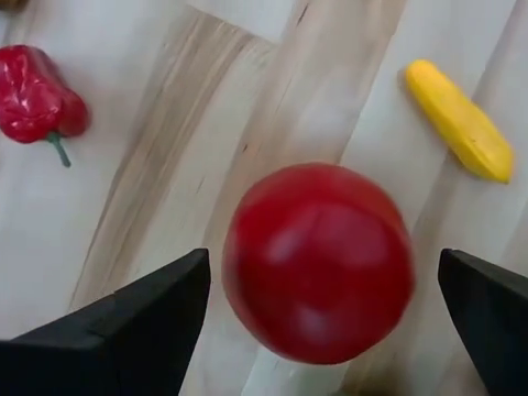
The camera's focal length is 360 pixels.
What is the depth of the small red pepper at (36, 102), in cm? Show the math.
Actual span ≈ 2.7 cm
Opposite edges: (1, 131), (63, 81)
Span in pixels = √((63 − 1)² + (131 − 81)²) = 80 px
Distance from the camera = focal length × actual span ÷ span in pixels = 360 × 2.7 ÷ 80 = 12.2 cm
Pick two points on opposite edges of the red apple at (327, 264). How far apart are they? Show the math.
Actual span ≈ 6.1 cm
Opposite edges: (223, 264), (410, 264)
Span in pixels = 410 − 223 = 187 px
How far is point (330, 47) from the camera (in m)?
0.149
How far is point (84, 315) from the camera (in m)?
0.066
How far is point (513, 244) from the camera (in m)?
0.169
